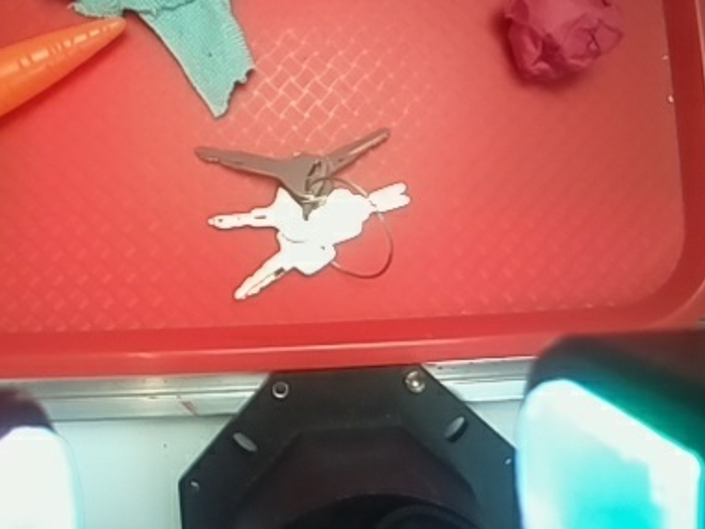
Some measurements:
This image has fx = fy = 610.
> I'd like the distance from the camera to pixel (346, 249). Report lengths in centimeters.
~28.6 cm
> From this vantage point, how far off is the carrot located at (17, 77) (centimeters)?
~25.4 cm
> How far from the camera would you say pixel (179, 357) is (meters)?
~0.269 m
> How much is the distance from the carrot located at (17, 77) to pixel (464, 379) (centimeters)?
~24.5 cm
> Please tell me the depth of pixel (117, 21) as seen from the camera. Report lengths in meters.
~0.264 m
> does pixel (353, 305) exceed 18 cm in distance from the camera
yep
